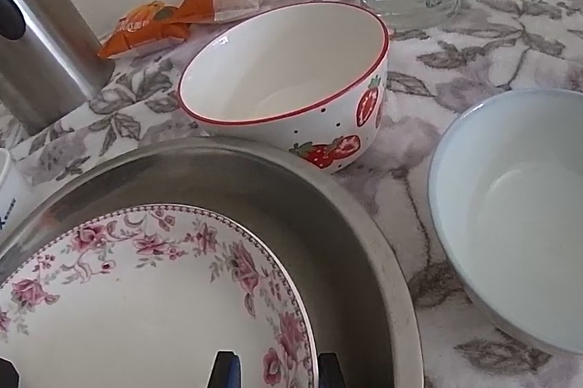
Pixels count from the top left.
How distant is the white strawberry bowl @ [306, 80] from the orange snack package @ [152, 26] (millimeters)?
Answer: 205
